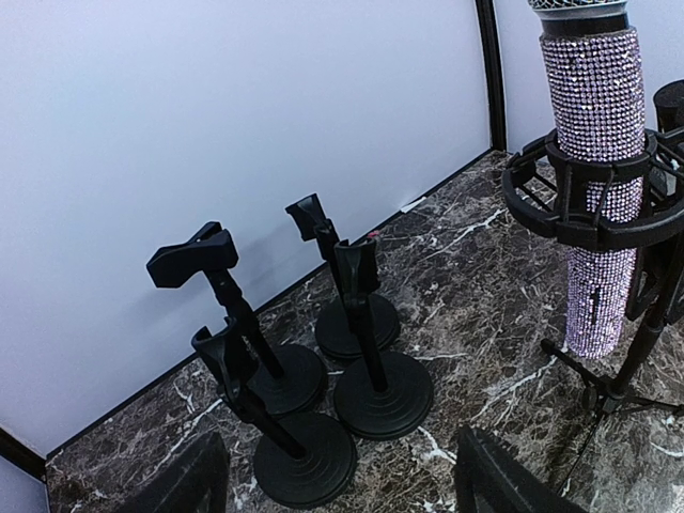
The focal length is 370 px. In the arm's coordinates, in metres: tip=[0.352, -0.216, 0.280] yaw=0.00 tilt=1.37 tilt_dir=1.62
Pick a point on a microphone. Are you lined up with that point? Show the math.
Microphone: pixel (590, 43)
Where the gripper would land if lowered straight down: below the image
Gap right in the image ≈ 0.115 m
Gap up in the image ≈ 0.080 m
Image right, in the arm's axes = (cos(yaw), sin(yaw)) = (cos(0.00), sin(0.00)) = (1.000, 0.000)
Image up, in the arm's axes = (-sin(yaw), cos(yaw)) = (0.000, 1.000)
Move = gap right × image right + gap up × image up = 0.115 × (1.000, 0.000) + 0.080 × (0.000, 1.000) = (0.115, 0.080) m
Target = tip + move = (0.352, -0.216) + (0.115, 0.080) = (0.467, -0.136) m
Distance to move = √(0.115² + 0.080²) = 0.140 m
Lined up (within 0.02 m)? 0.140 ≥ 0.02, so no
